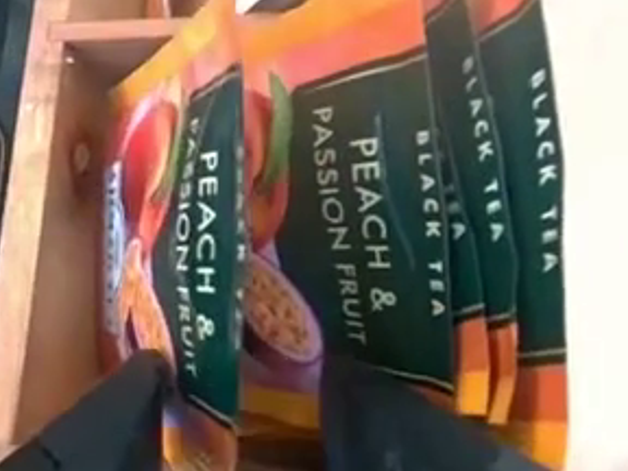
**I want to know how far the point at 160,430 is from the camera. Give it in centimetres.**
The depth is 9.4 centimeters.

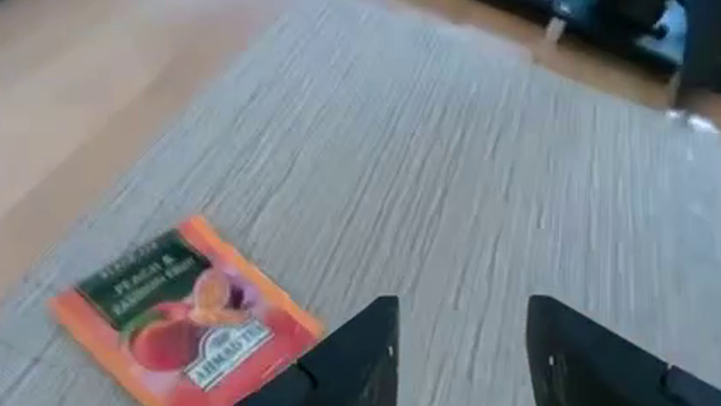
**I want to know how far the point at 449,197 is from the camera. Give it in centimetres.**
The depth is 29.2 centimeters.

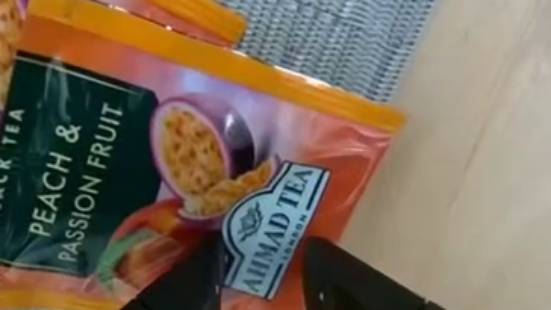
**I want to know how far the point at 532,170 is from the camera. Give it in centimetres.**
The depth is 13.1 centimeters.

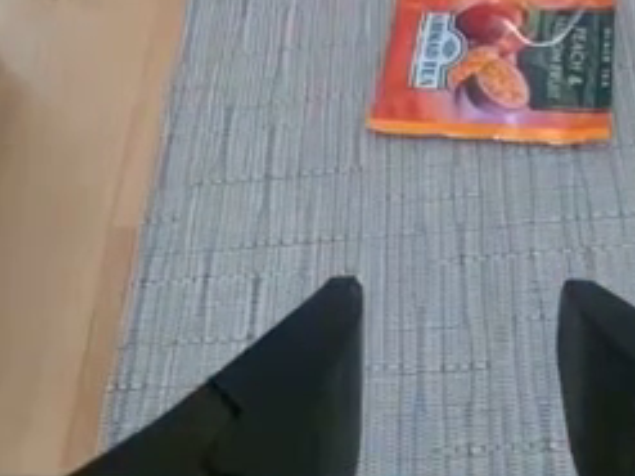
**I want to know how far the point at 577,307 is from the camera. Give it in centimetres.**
The depth is 9.7 centimeters.

